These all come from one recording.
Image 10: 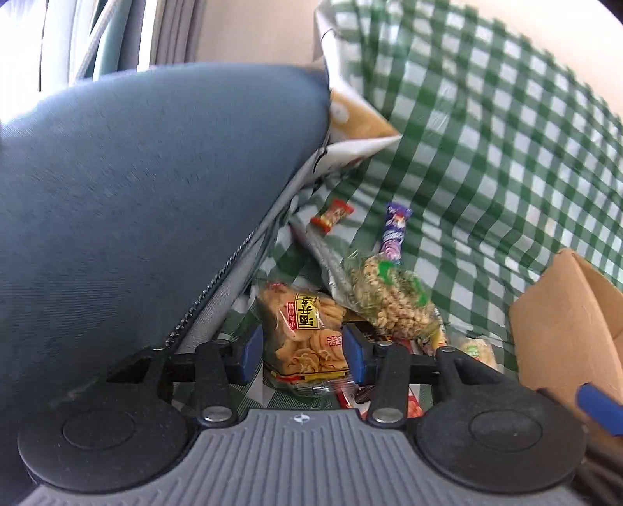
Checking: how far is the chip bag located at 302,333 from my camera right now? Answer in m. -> Roughly 0.192 meters.
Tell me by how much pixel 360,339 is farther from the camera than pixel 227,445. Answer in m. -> 0.068 meters farther.
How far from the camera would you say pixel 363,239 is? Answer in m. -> The camera is 0.359 meters from pixel 363,239.
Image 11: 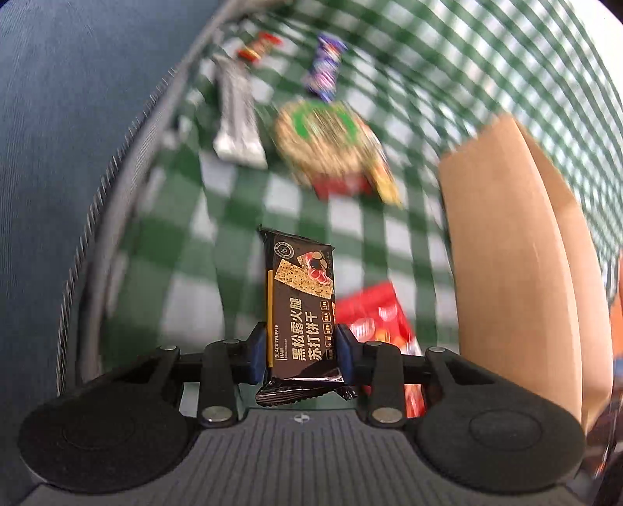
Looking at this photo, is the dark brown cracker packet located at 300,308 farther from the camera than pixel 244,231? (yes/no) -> no
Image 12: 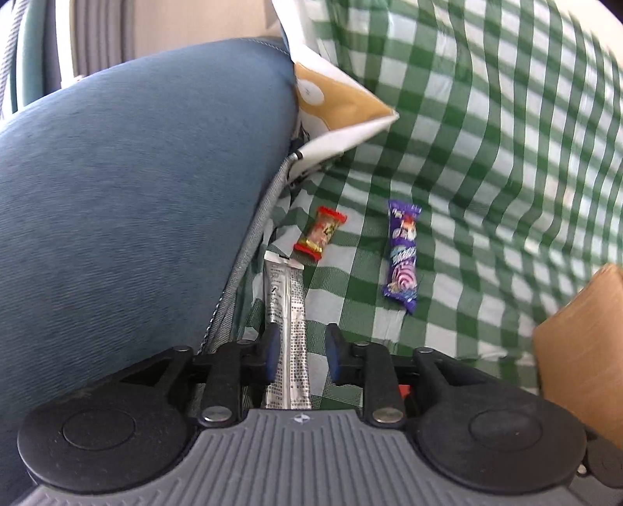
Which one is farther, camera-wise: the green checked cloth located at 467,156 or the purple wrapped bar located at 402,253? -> Farther: the green checked cloth
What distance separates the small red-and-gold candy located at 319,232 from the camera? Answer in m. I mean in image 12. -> Somewhere near 0.285 meters.
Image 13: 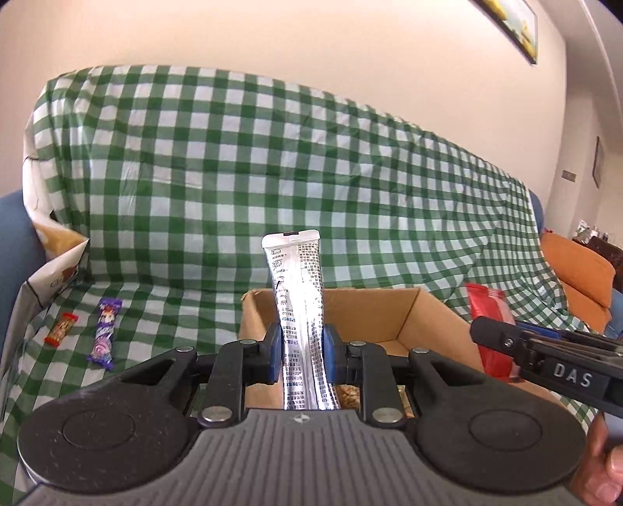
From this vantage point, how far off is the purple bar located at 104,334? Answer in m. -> The purple bar located at 104,334 sits about 0.315 meters away.
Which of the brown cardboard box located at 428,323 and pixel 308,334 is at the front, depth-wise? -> Going with pixel 308,334.
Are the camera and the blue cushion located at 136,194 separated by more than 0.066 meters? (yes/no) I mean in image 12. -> yes
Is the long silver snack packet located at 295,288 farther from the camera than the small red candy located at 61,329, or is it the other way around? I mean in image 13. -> Farther: the small red candy
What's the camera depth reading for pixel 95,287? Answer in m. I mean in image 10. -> 0.096 meters.
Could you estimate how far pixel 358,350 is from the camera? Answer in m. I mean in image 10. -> 0.108 meters or so.
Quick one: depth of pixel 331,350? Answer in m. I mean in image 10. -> Roughly 0.194 meters from the viewpoint.
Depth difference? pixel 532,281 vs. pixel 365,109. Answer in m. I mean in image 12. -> Looks like 0.062 meters.
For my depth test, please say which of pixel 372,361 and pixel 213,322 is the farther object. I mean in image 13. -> I think pixel 213,322.
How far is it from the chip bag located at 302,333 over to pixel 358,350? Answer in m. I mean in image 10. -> That's roughly 0.088 meters.
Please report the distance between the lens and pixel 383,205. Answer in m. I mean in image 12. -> Its depth is about 0.344 meters.
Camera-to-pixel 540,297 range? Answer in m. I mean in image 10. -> 0.252 meters.
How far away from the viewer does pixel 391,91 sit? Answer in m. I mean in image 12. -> Maybe 0.289 meters.
